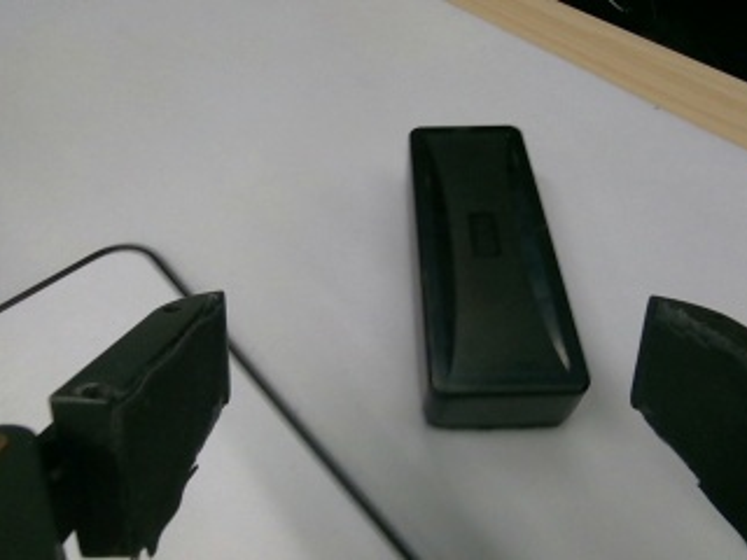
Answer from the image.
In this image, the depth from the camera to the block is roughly 17.2 centimeters.
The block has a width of 4.6 centimeters.
